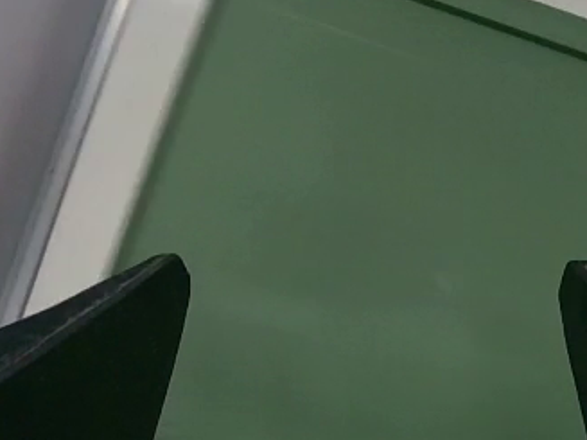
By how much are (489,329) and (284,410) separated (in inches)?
2.68

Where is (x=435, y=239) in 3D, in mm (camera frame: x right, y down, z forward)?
(44, 6, 215)

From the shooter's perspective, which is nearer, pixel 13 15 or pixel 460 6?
pixel 460 6

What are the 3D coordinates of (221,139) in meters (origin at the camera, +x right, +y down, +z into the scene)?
(-0.022, -0.025, 0.224)

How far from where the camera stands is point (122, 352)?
0.405ft

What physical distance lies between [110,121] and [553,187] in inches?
12.68

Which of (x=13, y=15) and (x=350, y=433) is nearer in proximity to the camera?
(x=350, y=433)

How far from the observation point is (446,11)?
8.49 inches

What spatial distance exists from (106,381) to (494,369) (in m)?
0.133

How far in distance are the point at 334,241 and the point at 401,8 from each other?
0.252ft

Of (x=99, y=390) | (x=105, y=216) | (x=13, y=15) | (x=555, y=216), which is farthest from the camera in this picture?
(x=105, y=216)

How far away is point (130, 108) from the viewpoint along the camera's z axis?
0.459 meters

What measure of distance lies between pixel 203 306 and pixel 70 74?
304 mm

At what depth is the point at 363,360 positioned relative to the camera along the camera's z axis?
8.58 inches

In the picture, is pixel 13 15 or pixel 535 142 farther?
pixel 13 15

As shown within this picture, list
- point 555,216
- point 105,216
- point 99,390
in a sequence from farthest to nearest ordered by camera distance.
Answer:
1. point 105,216
2. point 555,216
3. point 99,390

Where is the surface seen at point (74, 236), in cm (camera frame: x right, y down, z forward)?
(-13.4, 1.0, 46.1)

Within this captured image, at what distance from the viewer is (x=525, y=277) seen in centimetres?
21.1

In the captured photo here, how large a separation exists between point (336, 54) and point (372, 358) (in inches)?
3.76

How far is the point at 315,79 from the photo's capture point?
0.725ft

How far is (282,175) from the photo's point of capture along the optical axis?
22.2 cm

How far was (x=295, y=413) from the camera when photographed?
221 millimetres

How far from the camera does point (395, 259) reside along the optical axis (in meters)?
0.217
